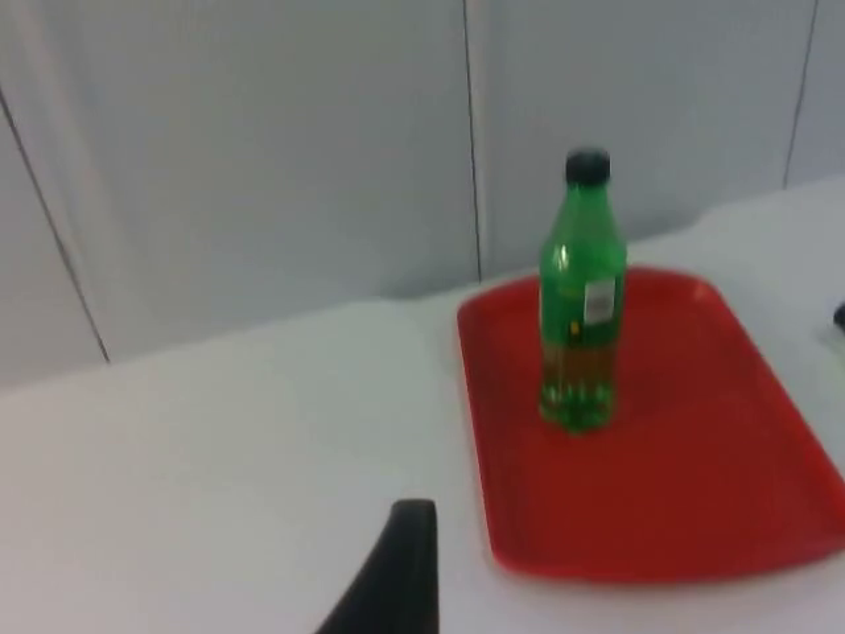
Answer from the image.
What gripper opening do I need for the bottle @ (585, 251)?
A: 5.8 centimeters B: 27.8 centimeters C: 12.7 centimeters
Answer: A
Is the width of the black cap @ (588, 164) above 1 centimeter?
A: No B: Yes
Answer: B
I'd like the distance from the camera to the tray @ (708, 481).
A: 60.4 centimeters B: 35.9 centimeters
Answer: A
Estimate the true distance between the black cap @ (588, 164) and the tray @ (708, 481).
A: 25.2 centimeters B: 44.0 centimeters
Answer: A
